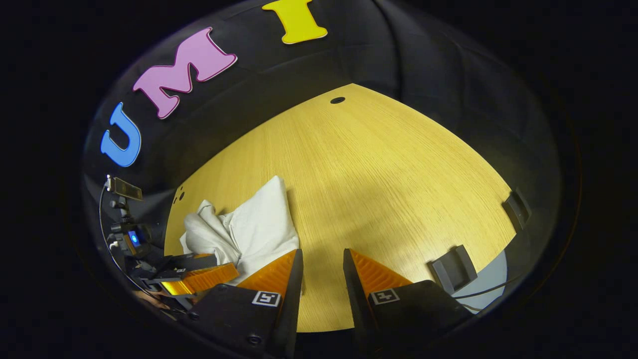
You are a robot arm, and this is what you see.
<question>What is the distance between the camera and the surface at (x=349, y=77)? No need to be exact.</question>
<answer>21 in</answer>
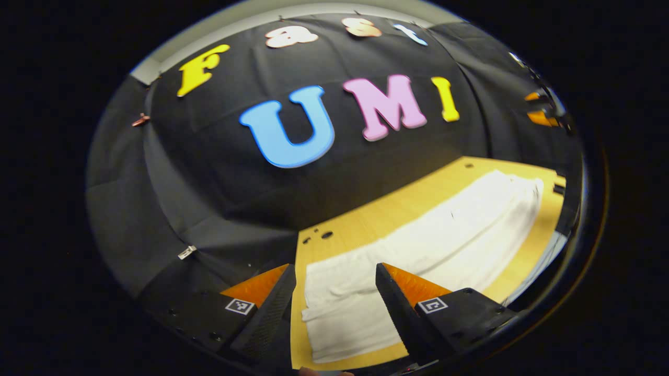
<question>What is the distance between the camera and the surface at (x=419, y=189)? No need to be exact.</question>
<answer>29 in</answer>
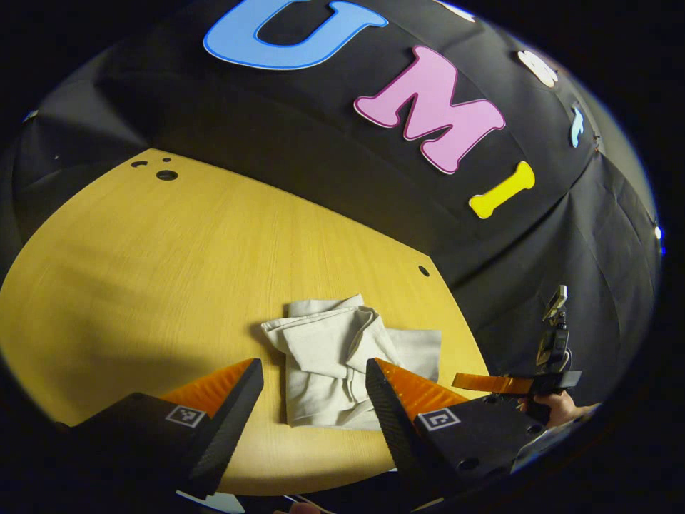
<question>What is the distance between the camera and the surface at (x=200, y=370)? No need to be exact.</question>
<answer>8 in</answer>
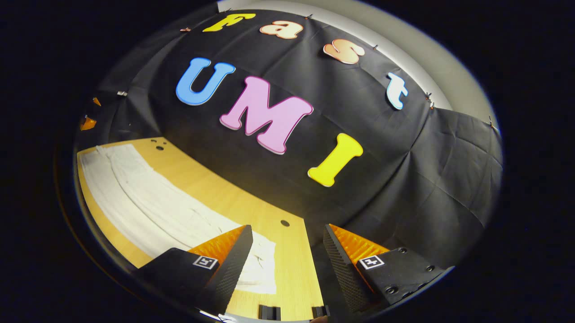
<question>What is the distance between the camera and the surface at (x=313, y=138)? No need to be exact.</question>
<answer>26 in</answer>
